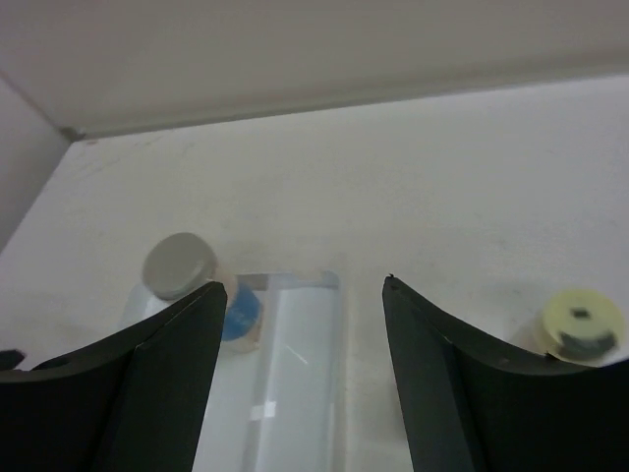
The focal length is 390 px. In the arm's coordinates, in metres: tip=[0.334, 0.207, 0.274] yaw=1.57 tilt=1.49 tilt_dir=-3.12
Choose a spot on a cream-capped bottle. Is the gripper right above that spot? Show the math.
Cream-capped bottle: at (582, 320)
Spot straight below the gripper: (391, 416)
Gap right in the picture ≈ 0.142 m
Gap up in the picture ≈ 0.030 m
Picture right, in the arm's axes = (cos(yaw), sin(yaw)) = (cos(1.57), sin(1.57)) = (0.001, 1.000)
Picture up, in the arm's axes = (-sin(yaw), cos(yaw)) = (-1.000, 0.001)
Move = gap right * picture right + gap up * picture up = 0.142 * (0.001, 1.000) + 0.030 * (-1.000, 0.001) = (-0.030, 0.142) m
Goal = tip + move = (0.334, 0.207) + (-0.030, 0.142) = (0.304, 0.349) m
Distance to move = sqrt((-0.030)^2 + 0.142^2) = 0.145 m
Lined up (within 0.02 m)? 0.145 >= 0.02, so no
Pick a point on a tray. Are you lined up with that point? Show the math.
Tray: at (296, 394)
Spot straight below the gripper: (391, 416)
Gap right in the picture ≈ -0.090 m
Gap up in the picture ≈ 0.025 m
Picture right, in the arm's axes = (cos(yaw), sin(yaw)) = (cos(1.57), sin(1.57)) = (0.001, 1.000)
Picture up, in the arm's axes = (-sin(yaw), cos(yaw)) = (-1.000, 0.001)
Move = gap right * picture right + gap up * picture up = -0.090 * (0.001, 1.000) + 0.025 * (-1.000, 0.001) = (-0.025, -0.090) m
Goal = tip + move = (0.334, 0.207) + (-0.025, -0.090) = (0.309, 0.117) m
Distance to move = sqrt((-0.025)^2 + (-0.090)^2) = 0.093 m
Lined up (within 0.02 m)? 0.093 >= 0.02, so no
